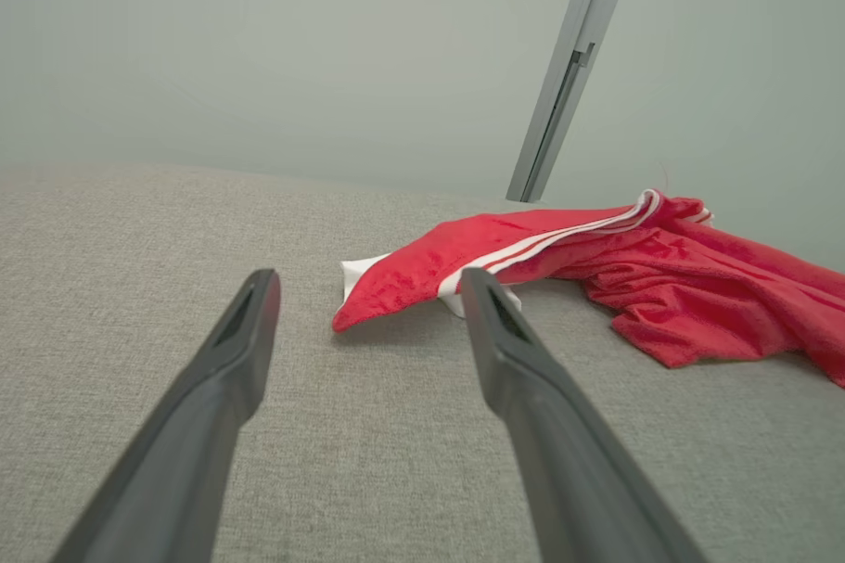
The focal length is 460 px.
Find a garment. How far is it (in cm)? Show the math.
Position in the image: (717, 297)
Edges: (641, 349), (664, 196)
Apparent size = √((664 − 641)² + (349 − 196)²) = 155 px
Real size ≈ 9.9 cm
Depth = focal length × real size ÷ apparent size = 460 × 9.9 ÷ 155 = 29.4 cm
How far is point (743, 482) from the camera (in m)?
0.21
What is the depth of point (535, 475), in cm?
6.7
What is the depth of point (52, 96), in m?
0.66
